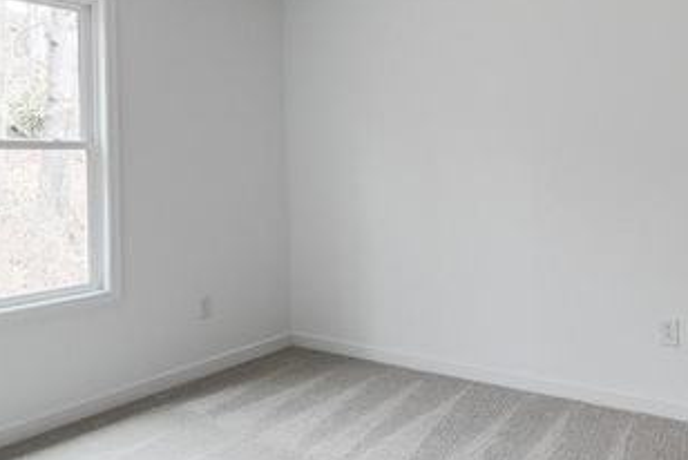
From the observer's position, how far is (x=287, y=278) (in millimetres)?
4669

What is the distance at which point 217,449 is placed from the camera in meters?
2.97

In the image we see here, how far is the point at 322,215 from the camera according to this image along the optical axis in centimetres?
447

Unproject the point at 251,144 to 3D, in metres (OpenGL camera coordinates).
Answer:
(-0.63, 0.58, -4.32)

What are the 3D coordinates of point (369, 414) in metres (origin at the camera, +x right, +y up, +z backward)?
(0.12, -0.91, -3.39)

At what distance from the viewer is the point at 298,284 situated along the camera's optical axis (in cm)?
465

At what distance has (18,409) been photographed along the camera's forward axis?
311cm

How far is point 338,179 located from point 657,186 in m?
1.92

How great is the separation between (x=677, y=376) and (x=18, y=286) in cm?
321

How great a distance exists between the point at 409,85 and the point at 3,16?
2.27 meters

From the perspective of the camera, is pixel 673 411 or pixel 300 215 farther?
pixel 300 215

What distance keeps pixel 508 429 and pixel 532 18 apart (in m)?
2.11

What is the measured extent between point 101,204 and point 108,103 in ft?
1.78

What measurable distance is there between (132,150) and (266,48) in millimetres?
1328

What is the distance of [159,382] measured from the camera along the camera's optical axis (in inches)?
148

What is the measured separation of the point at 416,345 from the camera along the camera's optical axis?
4109 mm

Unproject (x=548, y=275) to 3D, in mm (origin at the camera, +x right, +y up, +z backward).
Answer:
(1082, -232, -3591)

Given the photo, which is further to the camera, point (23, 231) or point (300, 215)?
point (300, 215)

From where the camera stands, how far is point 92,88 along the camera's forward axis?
3.44 meters

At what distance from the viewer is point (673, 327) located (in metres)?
3.26

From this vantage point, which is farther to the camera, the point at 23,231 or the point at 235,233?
the point at 235,233
